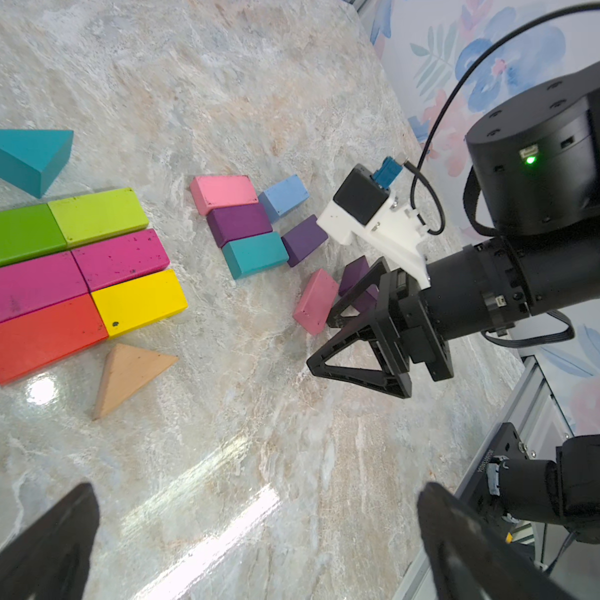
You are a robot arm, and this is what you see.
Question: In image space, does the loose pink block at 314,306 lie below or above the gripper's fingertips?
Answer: above

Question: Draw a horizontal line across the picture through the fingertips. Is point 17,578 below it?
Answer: yes

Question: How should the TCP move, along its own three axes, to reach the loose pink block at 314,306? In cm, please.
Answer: 5.3 centimetres right, 6.2 centimetres down, 23.0 centimetres forward

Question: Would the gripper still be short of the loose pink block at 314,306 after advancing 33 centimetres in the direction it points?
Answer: no

